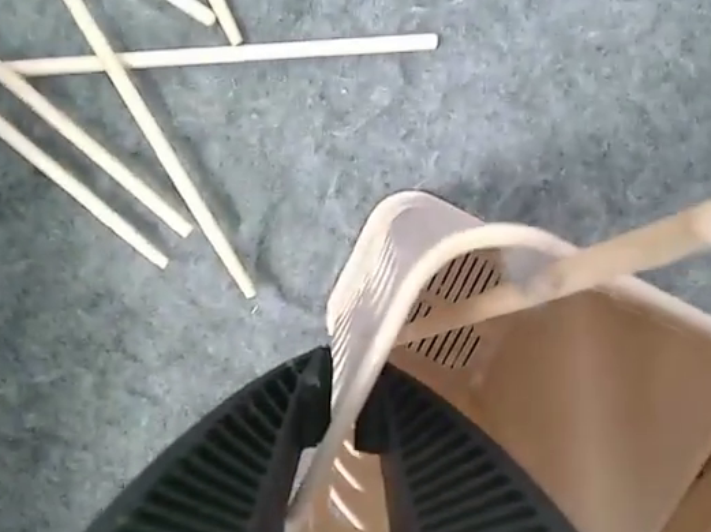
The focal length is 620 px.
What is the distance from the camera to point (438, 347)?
0.24 metres

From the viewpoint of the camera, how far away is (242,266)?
0.26 meters

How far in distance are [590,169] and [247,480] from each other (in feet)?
0.68

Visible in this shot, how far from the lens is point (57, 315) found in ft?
0.86

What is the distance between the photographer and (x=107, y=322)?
0.26 metres

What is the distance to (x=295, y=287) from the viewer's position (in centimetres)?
26.1

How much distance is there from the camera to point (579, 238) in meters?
0.26

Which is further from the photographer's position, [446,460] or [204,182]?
[204,182]

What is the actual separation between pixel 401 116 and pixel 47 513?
0.23 m

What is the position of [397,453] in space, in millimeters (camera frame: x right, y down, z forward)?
(7, 30, 100)

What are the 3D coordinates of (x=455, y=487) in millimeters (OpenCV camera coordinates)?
(15, 33, 92)

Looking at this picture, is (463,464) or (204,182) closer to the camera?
(463,464)

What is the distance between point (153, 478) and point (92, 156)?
18.8cm

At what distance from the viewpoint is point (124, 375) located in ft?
0.88

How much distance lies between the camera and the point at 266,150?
9.88 inches

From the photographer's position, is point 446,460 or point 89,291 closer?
point 446,460

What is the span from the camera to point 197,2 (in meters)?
0.24

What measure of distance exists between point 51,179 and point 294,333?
0.12 meters

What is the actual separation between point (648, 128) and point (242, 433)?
21.6 centimetres

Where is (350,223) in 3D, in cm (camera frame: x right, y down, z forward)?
(-0.2, -1.8, 25.6)

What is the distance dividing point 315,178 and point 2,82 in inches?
5.00
